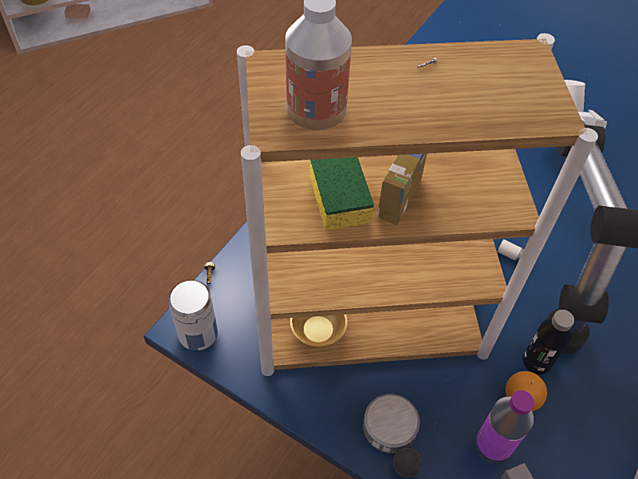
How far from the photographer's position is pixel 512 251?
4.155 feet

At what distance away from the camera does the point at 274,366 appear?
113.2 cm

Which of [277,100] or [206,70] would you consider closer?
[277,100]

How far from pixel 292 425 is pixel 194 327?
21.6cm

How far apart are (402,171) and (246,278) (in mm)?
492

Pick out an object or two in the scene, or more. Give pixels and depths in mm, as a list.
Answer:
- can [193, 314]: 1064 mm
- ball [407, 462]: 1019 mm

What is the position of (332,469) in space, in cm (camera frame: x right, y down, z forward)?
(3.2, 56.2, 170.3)

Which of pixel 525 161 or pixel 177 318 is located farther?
pixel 525 161

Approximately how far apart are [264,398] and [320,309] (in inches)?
8.35

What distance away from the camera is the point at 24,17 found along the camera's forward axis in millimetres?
2656

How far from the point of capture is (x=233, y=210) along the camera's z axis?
216.1 centimetres

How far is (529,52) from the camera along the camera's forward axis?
0.82 meters

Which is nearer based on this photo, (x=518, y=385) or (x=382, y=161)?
(x=382, y=161)

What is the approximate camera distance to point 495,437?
3.261 feet

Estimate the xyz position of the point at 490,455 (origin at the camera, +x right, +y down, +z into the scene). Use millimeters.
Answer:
(256, 323, 1044)

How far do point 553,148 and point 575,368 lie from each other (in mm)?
500

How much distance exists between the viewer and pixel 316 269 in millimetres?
1040

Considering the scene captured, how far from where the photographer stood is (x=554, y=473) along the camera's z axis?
1.06 m
